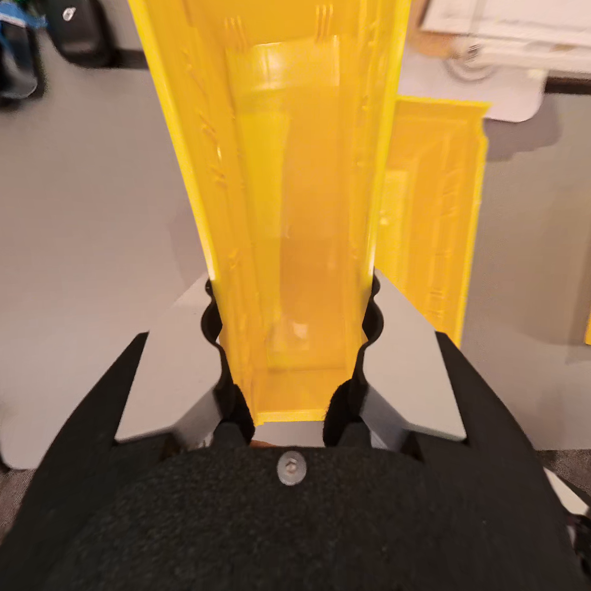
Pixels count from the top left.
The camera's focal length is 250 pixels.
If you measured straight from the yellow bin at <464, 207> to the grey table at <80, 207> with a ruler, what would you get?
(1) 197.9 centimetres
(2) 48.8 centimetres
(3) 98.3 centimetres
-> 2
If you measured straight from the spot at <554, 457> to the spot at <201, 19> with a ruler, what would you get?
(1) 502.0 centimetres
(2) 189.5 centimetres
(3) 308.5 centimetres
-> 2
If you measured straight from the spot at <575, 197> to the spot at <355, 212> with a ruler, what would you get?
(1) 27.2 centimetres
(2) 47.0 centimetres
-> 2
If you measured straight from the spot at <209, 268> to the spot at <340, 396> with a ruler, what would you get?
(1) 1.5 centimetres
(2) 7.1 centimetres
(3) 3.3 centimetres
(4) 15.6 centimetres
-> 4
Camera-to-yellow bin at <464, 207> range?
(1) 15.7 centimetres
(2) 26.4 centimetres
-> 2
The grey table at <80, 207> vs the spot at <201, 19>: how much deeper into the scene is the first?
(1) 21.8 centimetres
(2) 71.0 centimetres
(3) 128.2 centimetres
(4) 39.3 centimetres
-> 1
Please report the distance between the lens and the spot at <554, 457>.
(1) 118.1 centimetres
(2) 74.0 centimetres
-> 1
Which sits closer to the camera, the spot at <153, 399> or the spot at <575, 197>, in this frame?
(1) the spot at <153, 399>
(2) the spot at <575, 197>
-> 1
